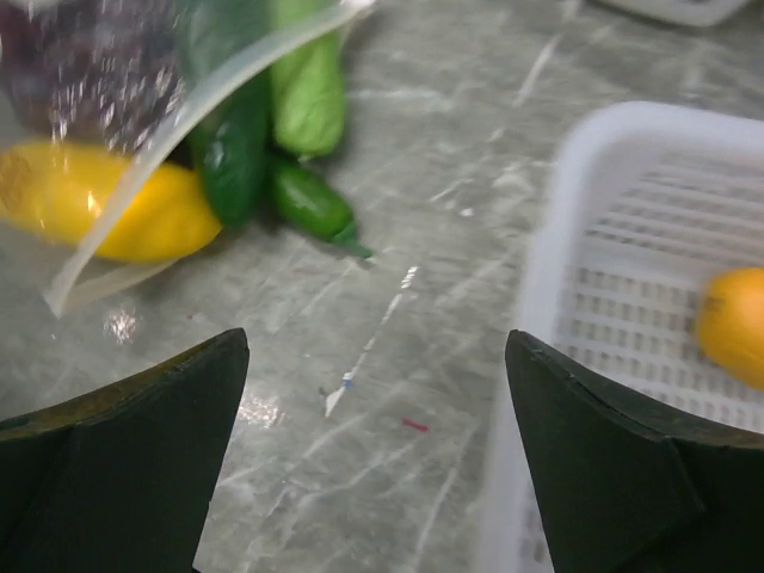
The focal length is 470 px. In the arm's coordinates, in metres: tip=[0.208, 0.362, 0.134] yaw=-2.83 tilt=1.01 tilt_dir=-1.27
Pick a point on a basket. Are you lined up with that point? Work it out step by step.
Basket: at (597, 167)
Going straight down, the gripper lands at: (380, 345)
Offset right in the picture ≈ 0.092 m
Offset up in the picture ≈ 0.072 m
Picture right, in the arm's axes = (cos(yaw), sin(yaw)) = (cos(-2.83), sin(-2.83)) = (-0.952, -0.307)
Picture up, in the arm's axes = (-sin(yaw), cos(yaw)) = (0.307, -0.952)
Move = offset right * picture right + offset up * picture up = 0.092 * (-0.952, -0.307) + 0.072 * (0.307, -0.952) = (-0.065, -0.097) m
New position = tip + move = (0.208, 0.362) + (-0.065, -0.097) = (0.143, 0.265) m
Length of the move = sqrt((-0.065)^2 + (-0.097)^2) = 0.117 m
Lined up (within 0.02 m)? 0.117 >= 0.02, so no
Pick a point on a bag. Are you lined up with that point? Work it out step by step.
Bag: at (155, 143)
Going straight down, the gripper lands at: (380, 345)
Offset right in the picture ≈ -0.106 m
Offset up in the picture ≈ 0.094 m
Picture right, in the arm's axes = (cos(yaw), sin(yaw)) = (cos(-2.83), sin(-2.83)) = (-0.952, -0.307)
Picture up, in the arm's axes = (-sin(yaw), cos(yaw)) = (0.307, -0.952)
Move = offset right * picture right + offset up * picture up = -0.106 * (-0.952, -0.307) + 0.094 * (0.307, -0.952) = (0.130, -0.057) m
New position = tip + move = (0.208, 0.362) + (0.130, -0.057) = (0.338, 0.305) m
Length of the move = sqrt(0.130^2 + (-0.057)^2) = 0.142 m
Lined up (within 0.02 m)? 0.142 >= 0.02, so no
